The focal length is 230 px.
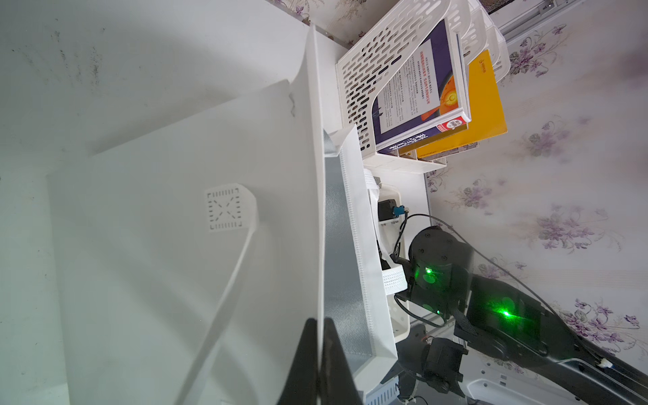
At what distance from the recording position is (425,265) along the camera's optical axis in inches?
11.12

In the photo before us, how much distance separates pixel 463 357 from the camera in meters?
0.44

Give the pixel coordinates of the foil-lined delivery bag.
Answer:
[175,174]

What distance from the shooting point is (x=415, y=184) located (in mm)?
736

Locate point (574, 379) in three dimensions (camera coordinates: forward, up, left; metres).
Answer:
(0.247, -0.183, -0.277)

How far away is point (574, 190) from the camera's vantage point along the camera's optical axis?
585mm

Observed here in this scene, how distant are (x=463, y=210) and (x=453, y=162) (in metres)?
0.16

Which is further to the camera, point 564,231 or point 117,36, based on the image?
point 564,231

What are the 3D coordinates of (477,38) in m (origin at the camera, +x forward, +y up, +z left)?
(0.485, 0.323, -0.337)

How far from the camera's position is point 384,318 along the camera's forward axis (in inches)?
9.21

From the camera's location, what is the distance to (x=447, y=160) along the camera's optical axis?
2.688 ft

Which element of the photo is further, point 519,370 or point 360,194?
point 519,370

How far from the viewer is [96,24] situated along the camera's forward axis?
1.030 ft

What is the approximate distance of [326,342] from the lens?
0.08 meters

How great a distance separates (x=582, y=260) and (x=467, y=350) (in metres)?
0.42

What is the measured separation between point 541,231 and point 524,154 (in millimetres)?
207

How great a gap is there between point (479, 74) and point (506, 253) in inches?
19.50
